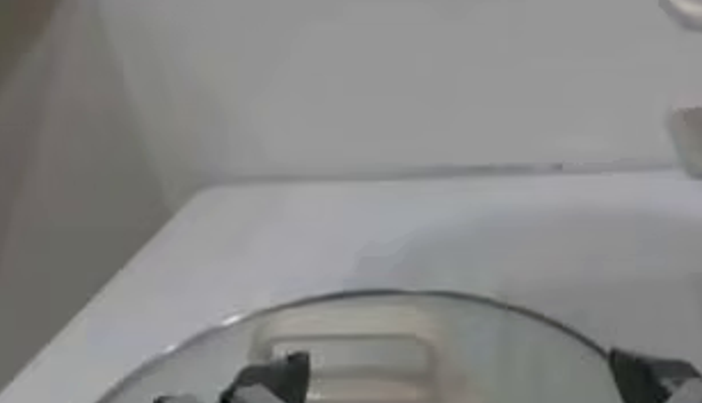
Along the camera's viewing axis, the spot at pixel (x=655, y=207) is 57.5 cm out.
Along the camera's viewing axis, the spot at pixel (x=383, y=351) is 34.2 cm out.
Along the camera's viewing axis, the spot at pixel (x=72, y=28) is 70.7 cm out.
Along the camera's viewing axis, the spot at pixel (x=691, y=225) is 53.8 cm out.
